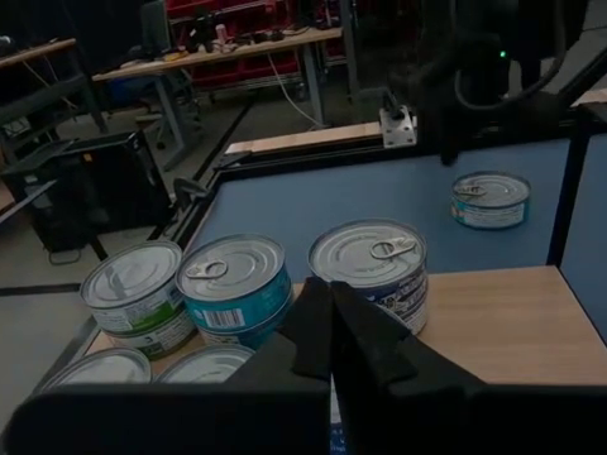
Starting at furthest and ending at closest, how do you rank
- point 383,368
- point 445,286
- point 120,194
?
point 120,194, point 445,286, point 383,368

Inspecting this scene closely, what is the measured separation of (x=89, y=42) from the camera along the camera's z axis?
3561 millimetres

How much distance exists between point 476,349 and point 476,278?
0.074m

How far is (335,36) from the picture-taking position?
8.372 feet

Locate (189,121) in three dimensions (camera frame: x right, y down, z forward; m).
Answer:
(-1.040, -0.959, 3.711)

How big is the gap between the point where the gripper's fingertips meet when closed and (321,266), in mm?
192

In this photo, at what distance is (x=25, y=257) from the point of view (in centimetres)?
242.3

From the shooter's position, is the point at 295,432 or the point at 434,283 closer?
the point at 295,432

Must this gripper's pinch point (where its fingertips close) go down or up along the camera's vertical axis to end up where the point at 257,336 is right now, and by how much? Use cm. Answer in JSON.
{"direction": "down", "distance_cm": 6.2}

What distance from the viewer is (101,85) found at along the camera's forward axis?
3.519 metres

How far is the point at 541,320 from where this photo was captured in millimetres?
299

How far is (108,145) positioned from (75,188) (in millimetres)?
332

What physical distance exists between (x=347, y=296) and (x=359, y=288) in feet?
0.593

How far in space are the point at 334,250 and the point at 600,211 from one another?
339 mm

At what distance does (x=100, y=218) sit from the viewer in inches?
94.81

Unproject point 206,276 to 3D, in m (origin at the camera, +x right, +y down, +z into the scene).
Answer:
(-0.075, 0.038, 0.316)

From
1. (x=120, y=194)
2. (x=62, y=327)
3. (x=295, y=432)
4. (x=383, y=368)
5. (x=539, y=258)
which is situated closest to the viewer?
(x=295, y=432)

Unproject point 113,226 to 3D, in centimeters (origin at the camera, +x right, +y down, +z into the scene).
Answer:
(-114.6, -0.4, 244.3)

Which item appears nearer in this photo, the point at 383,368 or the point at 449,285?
the point at 383,368

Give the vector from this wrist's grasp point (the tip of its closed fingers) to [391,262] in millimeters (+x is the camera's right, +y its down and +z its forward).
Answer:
(53, 4, 178)

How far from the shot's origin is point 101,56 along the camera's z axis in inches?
140.00

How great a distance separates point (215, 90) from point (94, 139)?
1.570m

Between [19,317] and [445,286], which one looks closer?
[445,286]

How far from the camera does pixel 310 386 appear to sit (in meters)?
0.057

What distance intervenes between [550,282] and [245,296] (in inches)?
9.45

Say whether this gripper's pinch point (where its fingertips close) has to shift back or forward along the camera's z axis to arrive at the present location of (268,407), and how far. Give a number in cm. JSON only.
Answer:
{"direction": "back", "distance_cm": 7.4}

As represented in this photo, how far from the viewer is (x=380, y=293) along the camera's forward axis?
0.270 m
